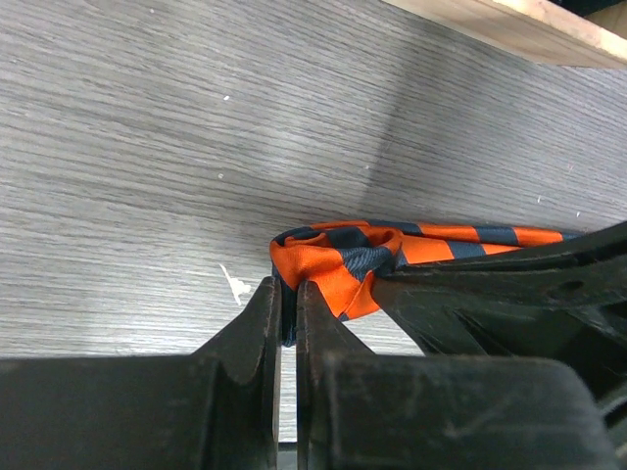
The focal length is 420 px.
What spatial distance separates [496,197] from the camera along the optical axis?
22.1cm

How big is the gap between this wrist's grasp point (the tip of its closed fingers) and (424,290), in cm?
5.0

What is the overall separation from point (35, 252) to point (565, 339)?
0.18 metres

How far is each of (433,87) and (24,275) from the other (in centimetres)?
18.3

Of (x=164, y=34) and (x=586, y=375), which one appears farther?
(x=164, y=34)

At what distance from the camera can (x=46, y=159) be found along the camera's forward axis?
0.14 m

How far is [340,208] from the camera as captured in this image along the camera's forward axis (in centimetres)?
19.3

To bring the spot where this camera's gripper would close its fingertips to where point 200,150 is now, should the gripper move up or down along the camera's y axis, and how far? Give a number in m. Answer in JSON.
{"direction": "up", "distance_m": 0.051}

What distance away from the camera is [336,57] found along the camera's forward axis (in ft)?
0.54

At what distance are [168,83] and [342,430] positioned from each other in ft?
0.48

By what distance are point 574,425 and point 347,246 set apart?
0.14 metres

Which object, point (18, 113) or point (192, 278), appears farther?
point (192, 278)

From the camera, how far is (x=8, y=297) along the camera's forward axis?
15.8 cm

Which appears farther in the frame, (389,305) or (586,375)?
(389,305)

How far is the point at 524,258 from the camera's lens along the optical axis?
0.475ft

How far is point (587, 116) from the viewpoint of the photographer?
0.720 feet

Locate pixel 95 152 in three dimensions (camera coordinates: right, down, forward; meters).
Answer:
(-0.079, -0.030, 0.149)

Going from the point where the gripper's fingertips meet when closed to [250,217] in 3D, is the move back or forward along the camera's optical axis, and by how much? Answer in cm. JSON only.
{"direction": "forward", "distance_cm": 3.1}

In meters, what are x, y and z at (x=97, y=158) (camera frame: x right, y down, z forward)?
(-0.078, -0.028, 0.150)

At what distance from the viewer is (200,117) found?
0.16m

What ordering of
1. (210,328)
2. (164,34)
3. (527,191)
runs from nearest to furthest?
(164,34) < (210,328) < (527,191)

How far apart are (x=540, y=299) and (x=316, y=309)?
0.203 ft

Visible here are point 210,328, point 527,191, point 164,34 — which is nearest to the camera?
point 164,34

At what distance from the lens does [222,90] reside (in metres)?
0.15

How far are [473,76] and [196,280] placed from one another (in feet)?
0.49

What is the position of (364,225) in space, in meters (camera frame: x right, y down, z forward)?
(0.023, -0.004, 0.192)

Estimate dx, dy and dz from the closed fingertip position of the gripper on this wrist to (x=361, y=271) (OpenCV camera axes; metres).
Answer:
(0.028, -0.005, 0.015)
